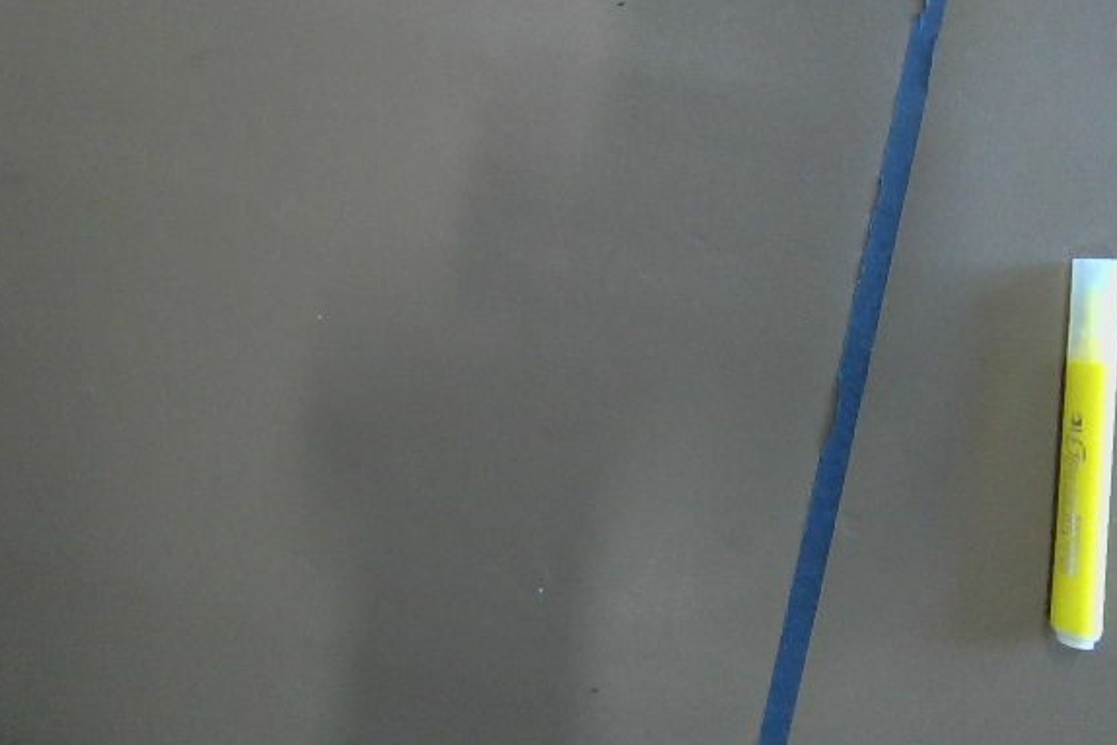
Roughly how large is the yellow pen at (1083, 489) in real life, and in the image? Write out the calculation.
True size ≈ 13.2 cm
Opposite edges: (1074, 646), (1097, 260)
Size in pixels = √((1097 - 1074)² + (646 - 260)²) = 387 px
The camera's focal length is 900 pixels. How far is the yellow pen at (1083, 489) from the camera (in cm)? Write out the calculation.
Distance from the camera = focal length × true size / size in pixels = 900 × 13.2 / 387 = 30.7 cm
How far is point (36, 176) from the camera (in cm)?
35.5
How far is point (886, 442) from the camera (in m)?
0.322
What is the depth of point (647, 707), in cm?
32.8
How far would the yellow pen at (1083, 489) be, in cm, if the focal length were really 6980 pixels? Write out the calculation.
Distance from the camera = focal length × true size / size in pixels = 6980 × 13.2 / 387 = 238.1 cm
